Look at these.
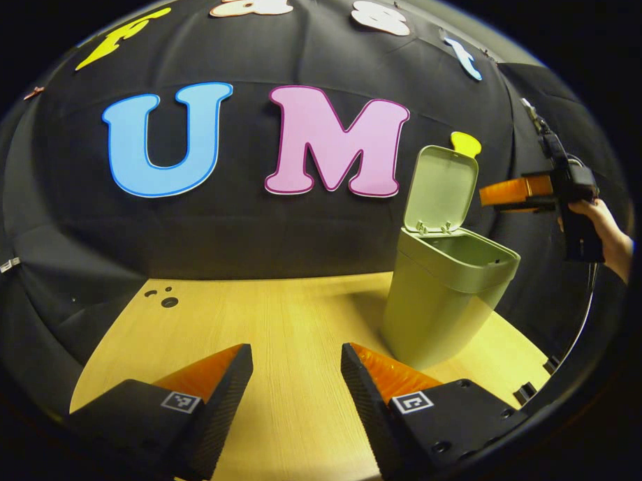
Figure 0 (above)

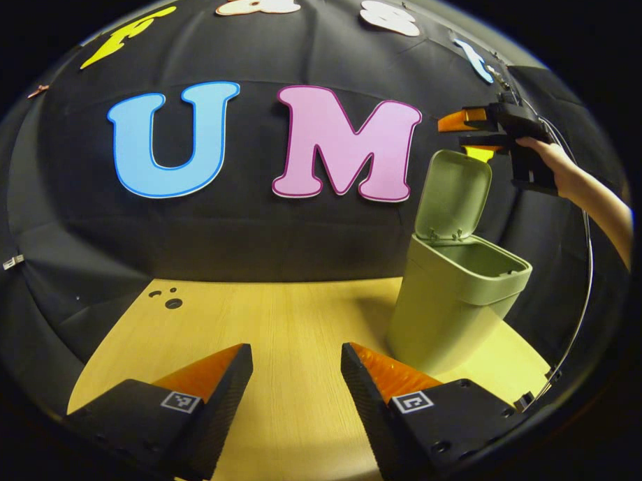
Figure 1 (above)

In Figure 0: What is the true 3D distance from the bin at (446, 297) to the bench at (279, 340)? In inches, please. 13.2
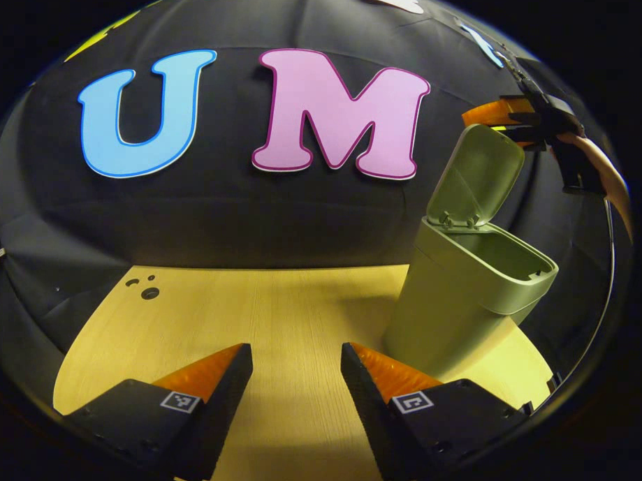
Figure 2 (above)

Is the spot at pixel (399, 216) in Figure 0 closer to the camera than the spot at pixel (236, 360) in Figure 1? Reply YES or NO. NO
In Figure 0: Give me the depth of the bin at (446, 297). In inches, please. 11.4
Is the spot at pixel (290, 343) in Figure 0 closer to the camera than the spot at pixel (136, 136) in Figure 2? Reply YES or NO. NO
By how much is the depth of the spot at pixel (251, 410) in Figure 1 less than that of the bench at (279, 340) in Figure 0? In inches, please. 6.8
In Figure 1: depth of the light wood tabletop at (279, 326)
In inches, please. 18.4
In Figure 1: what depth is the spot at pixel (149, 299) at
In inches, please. 18.5
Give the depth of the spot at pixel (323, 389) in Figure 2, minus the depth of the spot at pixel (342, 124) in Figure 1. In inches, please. -6.3
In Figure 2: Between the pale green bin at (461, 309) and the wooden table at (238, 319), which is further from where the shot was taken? wooden table
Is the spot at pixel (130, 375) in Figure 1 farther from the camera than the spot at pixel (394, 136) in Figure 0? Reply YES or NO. NO
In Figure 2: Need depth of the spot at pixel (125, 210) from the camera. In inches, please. 13.9
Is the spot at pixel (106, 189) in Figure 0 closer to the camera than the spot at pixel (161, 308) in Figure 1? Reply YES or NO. YES
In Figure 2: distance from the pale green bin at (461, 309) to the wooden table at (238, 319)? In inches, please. 15.3
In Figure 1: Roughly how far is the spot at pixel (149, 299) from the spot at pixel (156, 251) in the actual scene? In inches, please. 6.2
